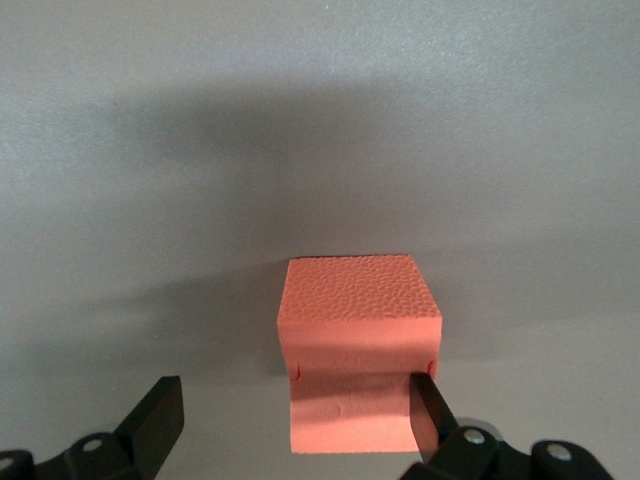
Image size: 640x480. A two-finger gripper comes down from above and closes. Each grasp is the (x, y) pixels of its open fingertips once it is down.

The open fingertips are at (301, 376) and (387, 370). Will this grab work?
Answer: No

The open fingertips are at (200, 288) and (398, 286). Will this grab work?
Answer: No

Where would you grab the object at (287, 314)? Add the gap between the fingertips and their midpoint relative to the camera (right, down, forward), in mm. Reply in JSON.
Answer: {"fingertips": [[273, 347], [445, 341]], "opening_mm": 79, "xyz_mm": [17, 48, 179]}

